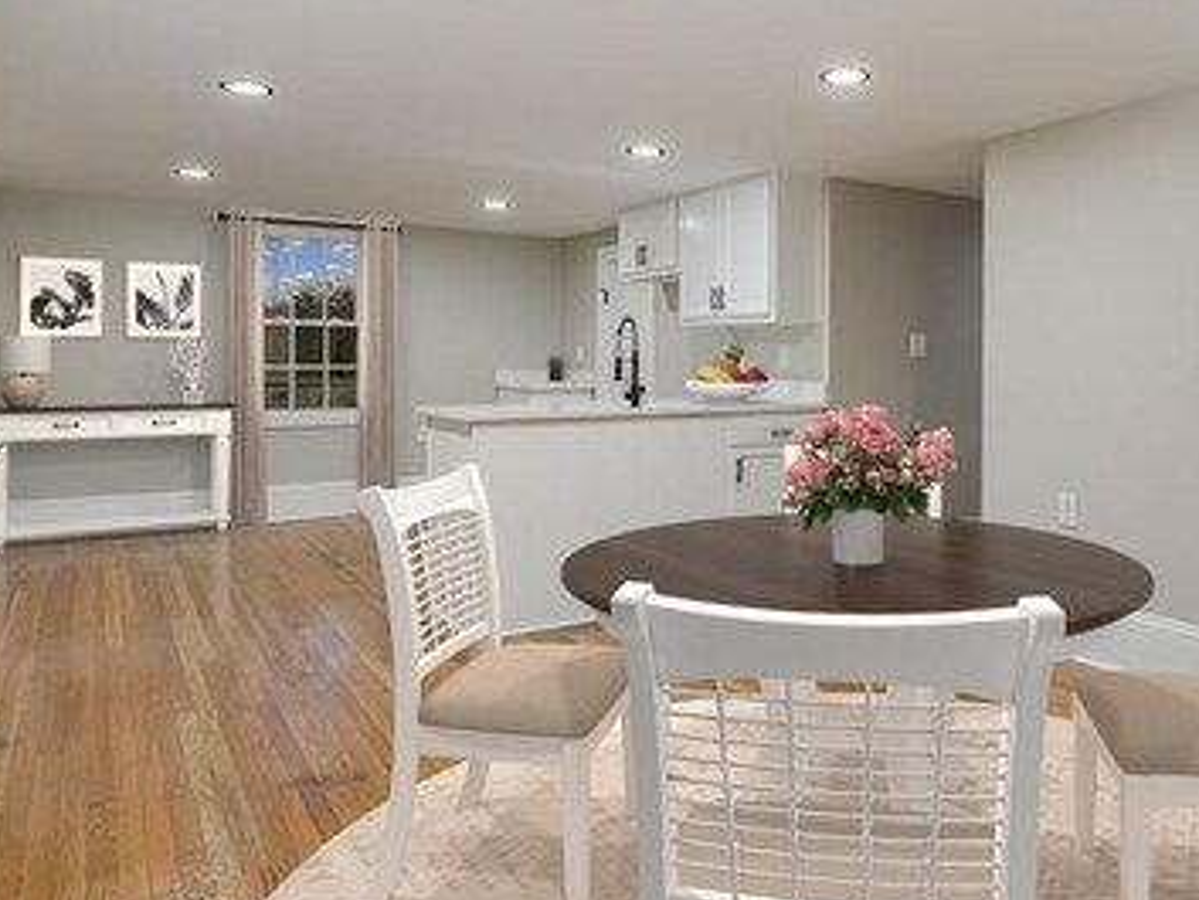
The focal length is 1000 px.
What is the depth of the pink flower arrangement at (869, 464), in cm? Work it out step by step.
Opposite edges: (786, 466), (955, 466)
Physical span ≈ 34.8 cm
Span in pixels = 955 - 786 = 169 px
Depth = focal length * physical span / span in pixels = 1000 * 34.8 / 169 = 205.9 cm
